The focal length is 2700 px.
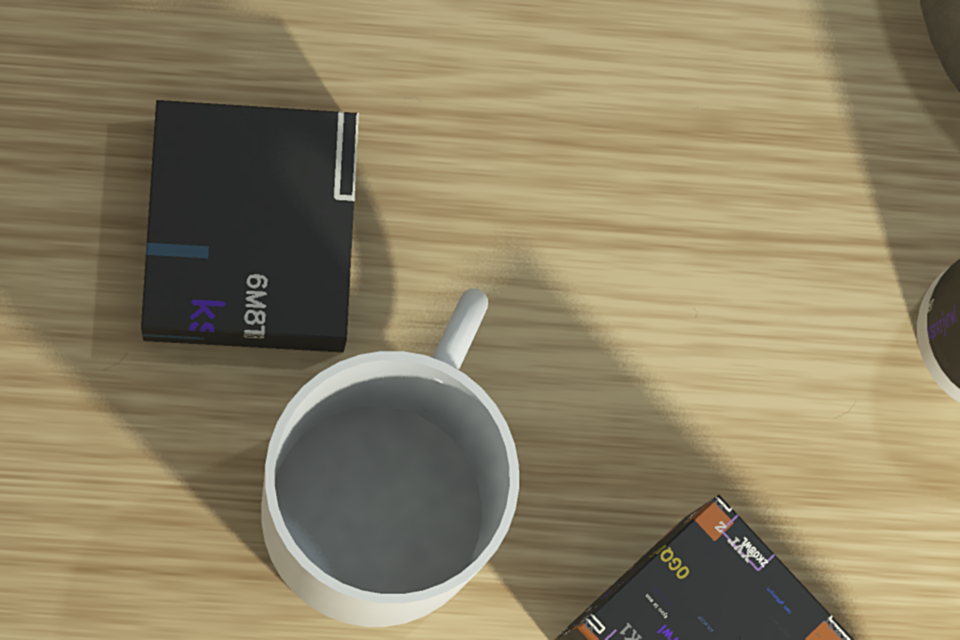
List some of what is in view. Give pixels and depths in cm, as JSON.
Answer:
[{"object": "mug", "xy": [390, 481], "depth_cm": 98.3}]

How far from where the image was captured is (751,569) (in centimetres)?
91.5

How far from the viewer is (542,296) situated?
1.00 m

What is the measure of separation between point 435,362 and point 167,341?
13.8 cm

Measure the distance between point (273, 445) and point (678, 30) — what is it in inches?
10.06

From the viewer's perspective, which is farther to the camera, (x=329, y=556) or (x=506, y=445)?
(x=329, y=556)

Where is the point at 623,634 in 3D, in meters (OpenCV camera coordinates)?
(0.048, 0.105, 0.907)

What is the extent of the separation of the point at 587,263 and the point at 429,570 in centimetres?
13.0

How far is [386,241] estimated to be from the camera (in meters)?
1.00

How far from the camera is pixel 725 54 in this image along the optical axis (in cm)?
102.9

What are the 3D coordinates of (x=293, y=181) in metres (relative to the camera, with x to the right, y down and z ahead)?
(-0.067, -0.050, 0.975)

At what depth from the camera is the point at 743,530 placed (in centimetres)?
91.7

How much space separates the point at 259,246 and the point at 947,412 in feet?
0.87

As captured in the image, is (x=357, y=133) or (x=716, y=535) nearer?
(x=716, y=535)

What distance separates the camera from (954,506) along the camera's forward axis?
1.00 metres

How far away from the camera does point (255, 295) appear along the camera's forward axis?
96.6 cm

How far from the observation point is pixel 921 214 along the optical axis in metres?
1.02
